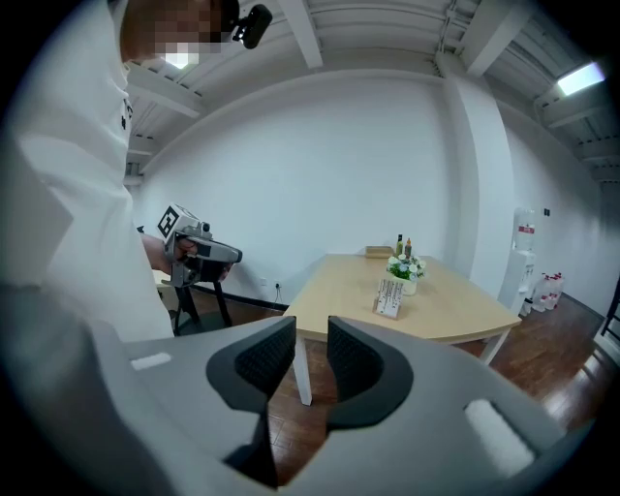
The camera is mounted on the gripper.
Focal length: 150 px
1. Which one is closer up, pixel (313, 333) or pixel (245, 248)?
Pixel (313, 333)
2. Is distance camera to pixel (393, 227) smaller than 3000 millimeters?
Yes
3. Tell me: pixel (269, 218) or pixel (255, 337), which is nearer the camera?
Pixel (255, 337)
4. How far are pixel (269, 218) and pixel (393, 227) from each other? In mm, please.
Approx. 1159 millimeters
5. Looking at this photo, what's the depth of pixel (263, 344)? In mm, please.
Approx. 68 millimeters
